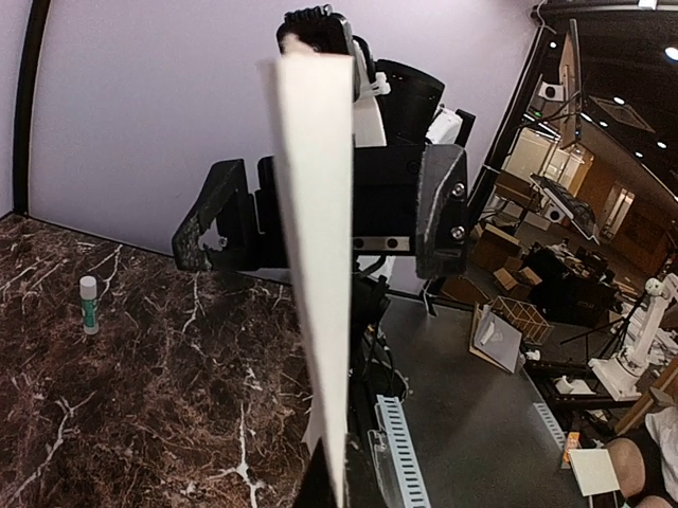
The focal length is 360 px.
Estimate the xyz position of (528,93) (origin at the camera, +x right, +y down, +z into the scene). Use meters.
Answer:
(0.417, -0.341, 0.637)

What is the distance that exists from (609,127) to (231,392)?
5664mm

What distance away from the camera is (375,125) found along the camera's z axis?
24.5cm

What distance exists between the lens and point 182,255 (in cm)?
14.5

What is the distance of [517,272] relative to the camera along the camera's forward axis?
330.6 centimetres

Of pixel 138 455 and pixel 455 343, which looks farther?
pixel 455 343

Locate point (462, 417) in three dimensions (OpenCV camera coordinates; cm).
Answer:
(22.5, 27.5, 54.9)

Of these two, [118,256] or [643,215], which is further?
[643,215]

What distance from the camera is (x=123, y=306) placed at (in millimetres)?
514

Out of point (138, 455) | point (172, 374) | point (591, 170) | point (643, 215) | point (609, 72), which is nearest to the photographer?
point (138, 455)

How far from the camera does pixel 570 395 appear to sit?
660mm

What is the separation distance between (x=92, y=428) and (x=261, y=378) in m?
0.248

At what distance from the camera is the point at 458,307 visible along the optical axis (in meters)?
0.903

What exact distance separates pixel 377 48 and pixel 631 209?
16.568 ft

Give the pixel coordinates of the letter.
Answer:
(319, 266)

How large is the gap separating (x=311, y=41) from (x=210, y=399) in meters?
0.429

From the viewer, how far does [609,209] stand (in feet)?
12.938

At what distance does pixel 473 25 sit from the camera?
581mm

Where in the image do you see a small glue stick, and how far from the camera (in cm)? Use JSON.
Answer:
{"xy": [90, 303], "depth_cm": 41.6}
